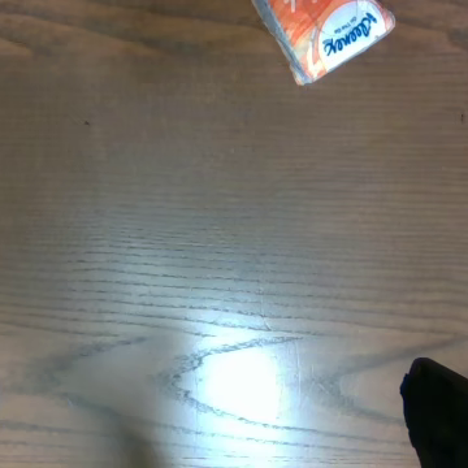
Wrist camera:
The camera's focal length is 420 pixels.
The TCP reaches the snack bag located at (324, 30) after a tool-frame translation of 66 millimetres to the right, 72 millimetres up and 166 millimetres forward.
